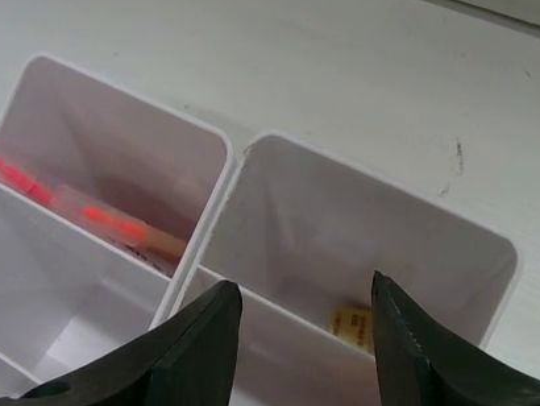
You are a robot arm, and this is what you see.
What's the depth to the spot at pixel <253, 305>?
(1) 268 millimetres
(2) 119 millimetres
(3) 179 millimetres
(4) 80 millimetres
(3) 179 millimetres

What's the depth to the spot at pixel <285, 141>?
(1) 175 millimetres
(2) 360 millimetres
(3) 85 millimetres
(1) 175 millimetres

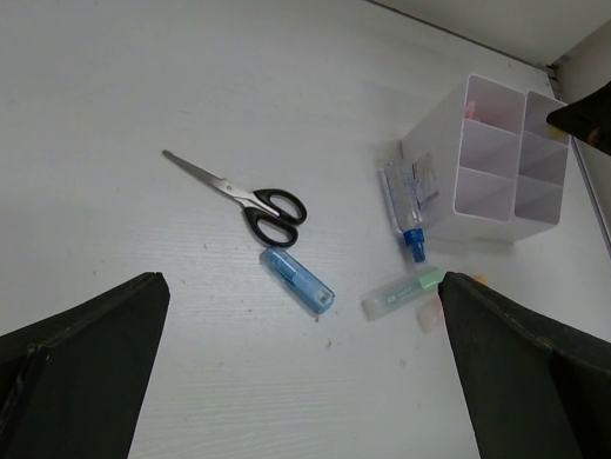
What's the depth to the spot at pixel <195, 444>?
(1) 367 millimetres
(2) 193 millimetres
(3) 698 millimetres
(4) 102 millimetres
(1) 367 millimetres

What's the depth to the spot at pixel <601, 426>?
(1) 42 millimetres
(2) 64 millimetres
(2) 64 millimetres

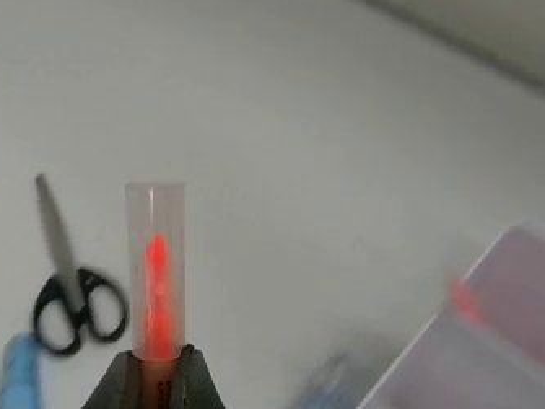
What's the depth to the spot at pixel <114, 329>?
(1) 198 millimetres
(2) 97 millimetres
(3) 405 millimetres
(3) 405 millimetres

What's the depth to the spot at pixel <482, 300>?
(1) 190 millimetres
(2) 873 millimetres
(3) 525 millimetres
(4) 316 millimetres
(4) 316 millimetres

